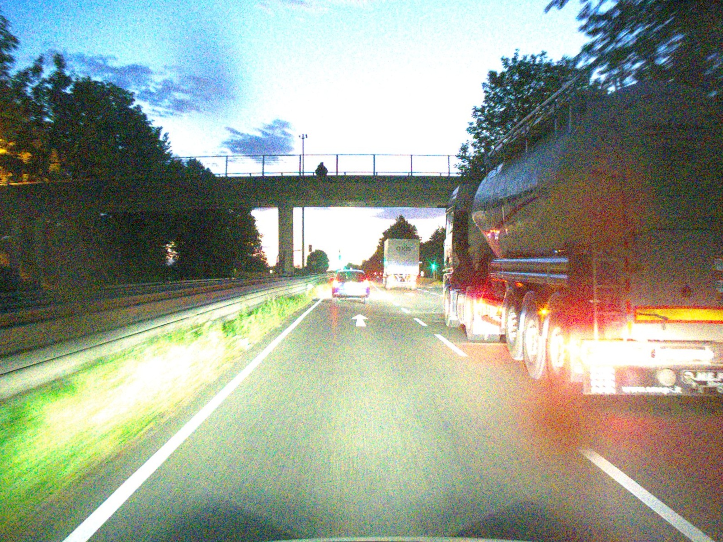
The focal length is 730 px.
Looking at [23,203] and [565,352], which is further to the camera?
[23,203]

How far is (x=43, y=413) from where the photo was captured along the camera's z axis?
17.4 ft

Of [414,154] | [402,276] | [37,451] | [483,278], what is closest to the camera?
[37,451]

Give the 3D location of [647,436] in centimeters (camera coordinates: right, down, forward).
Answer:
(266, 147, 677)

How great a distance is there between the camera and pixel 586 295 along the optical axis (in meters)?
8.09

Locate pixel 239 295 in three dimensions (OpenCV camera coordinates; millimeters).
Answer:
(-2698, 521, 16129)

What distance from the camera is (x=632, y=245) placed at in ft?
26.7

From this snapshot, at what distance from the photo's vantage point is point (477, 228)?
18.1 meters

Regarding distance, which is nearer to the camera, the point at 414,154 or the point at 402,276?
the point at 414,154

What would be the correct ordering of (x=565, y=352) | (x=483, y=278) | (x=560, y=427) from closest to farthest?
(x=560, y=427)
(x=565, y=352)
(x=483, y=278)

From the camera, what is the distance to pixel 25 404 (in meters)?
5.07

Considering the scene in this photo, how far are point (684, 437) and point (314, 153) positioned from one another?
30189 millimetres

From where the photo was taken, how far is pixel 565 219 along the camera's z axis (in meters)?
9.34

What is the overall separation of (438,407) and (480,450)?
6.10 ft

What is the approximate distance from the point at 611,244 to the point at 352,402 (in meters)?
3.73

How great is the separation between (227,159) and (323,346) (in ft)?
77.1

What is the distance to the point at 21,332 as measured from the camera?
555 centimetres

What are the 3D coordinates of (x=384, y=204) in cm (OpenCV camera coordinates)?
(123, -345, 3947)

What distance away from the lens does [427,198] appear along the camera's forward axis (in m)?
36.6

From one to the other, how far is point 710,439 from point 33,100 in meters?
48.5

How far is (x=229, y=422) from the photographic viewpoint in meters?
7.13

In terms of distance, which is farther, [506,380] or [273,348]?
[273,348]

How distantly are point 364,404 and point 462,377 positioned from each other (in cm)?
252
